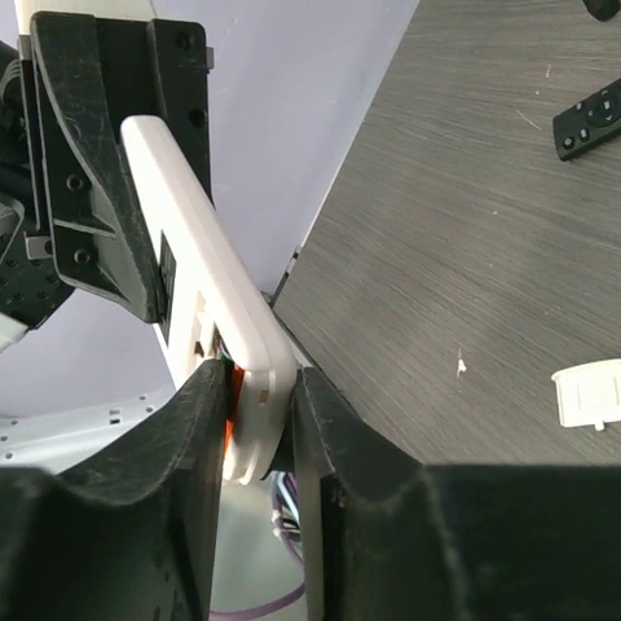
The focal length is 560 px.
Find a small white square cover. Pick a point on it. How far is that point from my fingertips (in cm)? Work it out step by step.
Where the fingertips would meet: pixel (259, 375), depth ≈ 14.9 cm
Small white square cover: pixel (597, 384), depth ≈ 34.1 cm
Ahead = object depth - fingertip depth = 34.1 - 14.9 = 19.2 cm
Right of the fingertips ≈ 20.3 cm
Down from the fingertips ≈ 2.8 cm
Straight-line distance = √(ahead² + right² + down²) = √(19.2² + 20.3² + 2.8²) = 28.1 cm
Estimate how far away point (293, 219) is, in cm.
78.0
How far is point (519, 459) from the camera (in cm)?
37.6
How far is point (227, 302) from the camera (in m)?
0.135
